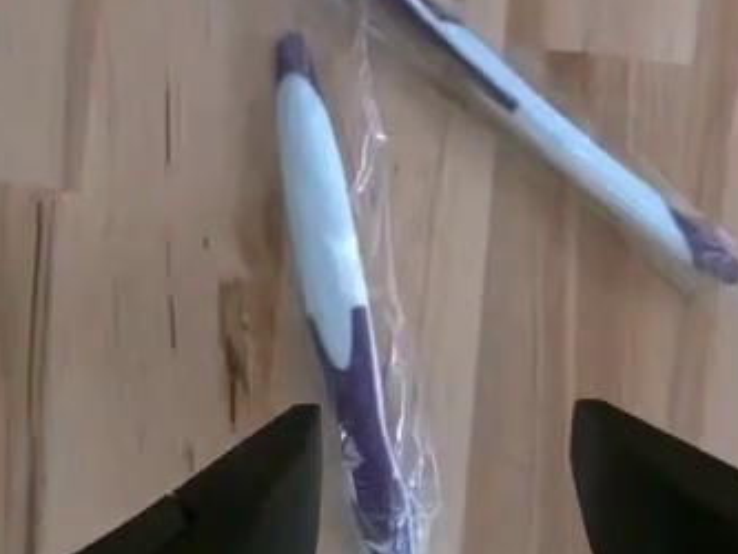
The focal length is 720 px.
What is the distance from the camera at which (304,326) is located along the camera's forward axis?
152 mm

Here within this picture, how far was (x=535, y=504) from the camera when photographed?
0.496 feet

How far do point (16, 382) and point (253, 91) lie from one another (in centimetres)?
7.8

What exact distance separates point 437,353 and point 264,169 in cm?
5.4

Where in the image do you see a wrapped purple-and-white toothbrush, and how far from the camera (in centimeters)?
(333, 306), 14.7 centimeters

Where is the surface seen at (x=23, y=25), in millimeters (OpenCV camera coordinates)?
(-73, -53, 154)

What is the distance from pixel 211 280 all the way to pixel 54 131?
4.5 cm

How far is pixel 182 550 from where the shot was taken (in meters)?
0.062

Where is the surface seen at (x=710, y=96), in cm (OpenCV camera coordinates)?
(7.6, -4.0, 15.9)

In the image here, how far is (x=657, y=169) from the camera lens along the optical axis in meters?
0.158

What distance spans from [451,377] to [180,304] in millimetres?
59

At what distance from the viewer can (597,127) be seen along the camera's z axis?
0.158 metres

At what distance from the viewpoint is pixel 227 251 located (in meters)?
0.153

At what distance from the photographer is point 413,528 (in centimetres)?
15.0

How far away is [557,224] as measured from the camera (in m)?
0.156
